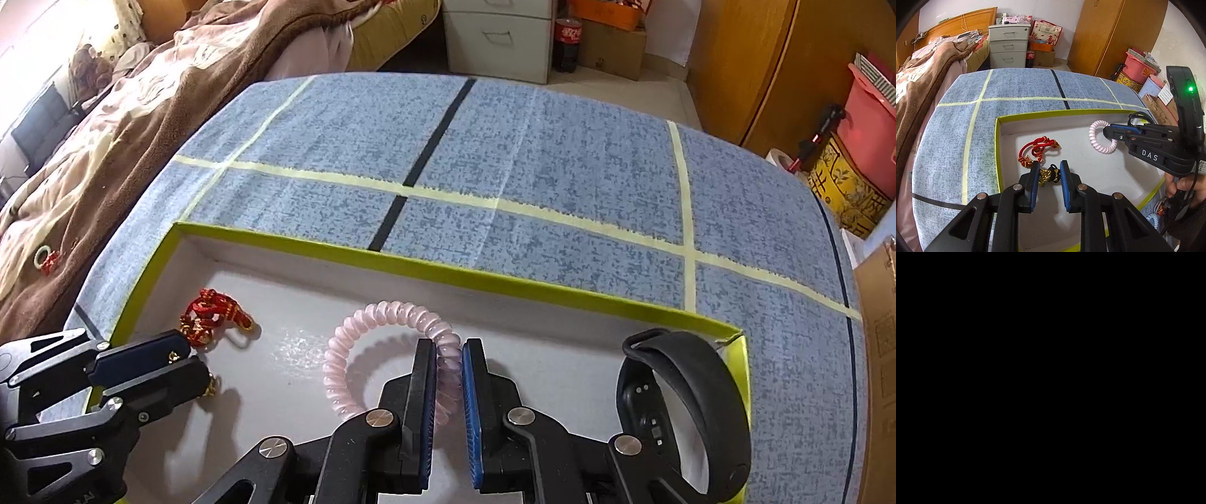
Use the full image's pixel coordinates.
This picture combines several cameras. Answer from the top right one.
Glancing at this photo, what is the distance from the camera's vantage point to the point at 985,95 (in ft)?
0.613

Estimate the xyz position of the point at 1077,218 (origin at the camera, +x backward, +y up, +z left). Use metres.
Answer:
(-0.105, -0.093, -0.031)

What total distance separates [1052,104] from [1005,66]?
1.182 metres

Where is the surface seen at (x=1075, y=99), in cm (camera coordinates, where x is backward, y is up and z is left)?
(-22.5, 6.7, -5.2)

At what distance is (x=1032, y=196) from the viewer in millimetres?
70

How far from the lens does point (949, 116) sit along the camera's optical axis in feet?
0.480

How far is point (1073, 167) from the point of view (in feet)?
0.463

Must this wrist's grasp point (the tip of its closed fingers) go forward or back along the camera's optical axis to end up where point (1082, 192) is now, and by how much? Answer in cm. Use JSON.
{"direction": "back", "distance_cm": 6.1}

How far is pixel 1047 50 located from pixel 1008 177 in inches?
59.66

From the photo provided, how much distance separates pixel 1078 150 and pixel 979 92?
0.663 ft

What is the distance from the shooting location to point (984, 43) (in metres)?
0.756

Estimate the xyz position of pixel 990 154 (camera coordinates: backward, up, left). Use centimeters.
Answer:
(-13.1, -2.5, 7.1)

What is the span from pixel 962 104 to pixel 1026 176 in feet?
0.579

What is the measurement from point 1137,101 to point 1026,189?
0.406 metres

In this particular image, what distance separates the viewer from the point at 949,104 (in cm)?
16.0

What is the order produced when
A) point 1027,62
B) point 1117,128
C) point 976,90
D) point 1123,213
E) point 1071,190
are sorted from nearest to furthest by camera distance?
point 1123,213 → point 1071,190 → point 1117,128 → point 976,90 → point 1027,62

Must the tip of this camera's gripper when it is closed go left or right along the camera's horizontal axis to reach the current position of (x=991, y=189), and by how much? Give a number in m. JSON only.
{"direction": "left", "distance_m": 0.062}

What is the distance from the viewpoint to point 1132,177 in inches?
5.69

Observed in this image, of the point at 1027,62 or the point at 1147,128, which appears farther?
the point at 1027,62

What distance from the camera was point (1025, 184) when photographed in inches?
3.15

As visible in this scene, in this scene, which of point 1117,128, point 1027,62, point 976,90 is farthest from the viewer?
point 1027,62

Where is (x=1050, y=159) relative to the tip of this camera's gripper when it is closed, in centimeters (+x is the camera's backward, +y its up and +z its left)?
(-1.1, 0.3, -0.2)

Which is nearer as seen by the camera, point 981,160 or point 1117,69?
point 981,160

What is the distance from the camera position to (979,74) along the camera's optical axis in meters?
0.227

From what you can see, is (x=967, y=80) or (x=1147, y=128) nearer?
(x=1147, y=128)

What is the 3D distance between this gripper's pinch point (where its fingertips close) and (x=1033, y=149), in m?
0.024

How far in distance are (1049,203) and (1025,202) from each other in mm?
57
